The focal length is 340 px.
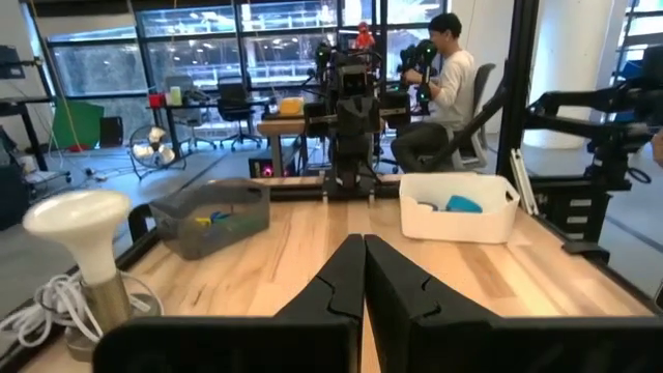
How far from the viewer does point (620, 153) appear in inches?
29.07

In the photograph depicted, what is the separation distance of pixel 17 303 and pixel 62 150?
11.628 ft

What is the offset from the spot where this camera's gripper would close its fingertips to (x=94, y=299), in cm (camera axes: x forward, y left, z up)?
(26.2, 27.8, -10.4)

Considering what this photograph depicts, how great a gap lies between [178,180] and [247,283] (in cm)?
368.0

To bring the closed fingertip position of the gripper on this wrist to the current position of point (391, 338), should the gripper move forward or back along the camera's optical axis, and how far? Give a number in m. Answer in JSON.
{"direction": "back", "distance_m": 0.035}

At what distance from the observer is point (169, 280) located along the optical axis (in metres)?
0.51

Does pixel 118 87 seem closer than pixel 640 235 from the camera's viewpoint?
No

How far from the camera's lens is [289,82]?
475.1cm

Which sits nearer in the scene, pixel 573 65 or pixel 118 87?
pixel 573 65

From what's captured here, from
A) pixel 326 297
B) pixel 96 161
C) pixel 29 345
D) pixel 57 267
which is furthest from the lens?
pixel 96 161

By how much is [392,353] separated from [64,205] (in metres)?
0.40

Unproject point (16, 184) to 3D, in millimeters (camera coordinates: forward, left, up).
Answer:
(2842, 2719, 42)

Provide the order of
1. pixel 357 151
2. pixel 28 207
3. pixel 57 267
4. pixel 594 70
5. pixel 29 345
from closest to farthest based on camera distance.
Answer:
pixel 29 345, pixel 357 151, pixel 57 267, pixel 28 207, pixel 594 70

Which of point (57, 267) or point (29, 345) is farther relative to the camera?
point (57, 267)

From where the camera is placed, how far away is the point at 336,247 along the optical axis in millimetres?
584

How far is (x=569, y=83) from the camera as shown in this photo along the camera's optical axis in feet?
12.70

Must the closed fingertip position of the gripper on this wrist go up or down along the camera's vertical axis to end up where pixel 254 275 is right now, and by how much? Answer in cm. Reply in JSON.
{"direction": "down", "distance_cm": 11.2}

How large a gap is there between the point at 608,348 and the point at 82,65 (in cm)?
624.7

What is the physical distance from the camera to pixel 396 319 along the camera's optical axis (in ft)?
0.23

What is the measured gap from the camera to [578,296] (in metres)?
0.43

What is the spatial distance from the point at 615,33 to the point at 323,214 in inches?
190.56

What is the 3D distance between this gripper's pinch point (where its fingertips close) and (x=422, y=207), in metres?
0.48

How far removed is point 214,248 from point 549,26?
4592 millimetres

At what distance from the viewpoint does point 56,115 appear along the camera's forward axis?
4442mm

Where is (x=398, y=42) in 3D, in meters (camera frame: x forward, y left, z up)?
(4.533, -0.875, 1.991)

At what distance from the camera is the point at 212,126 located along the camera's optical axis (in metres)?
4.81

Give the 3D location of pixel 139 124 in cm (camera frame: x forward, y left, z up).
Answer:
(501.1, 292.5, 97.8)
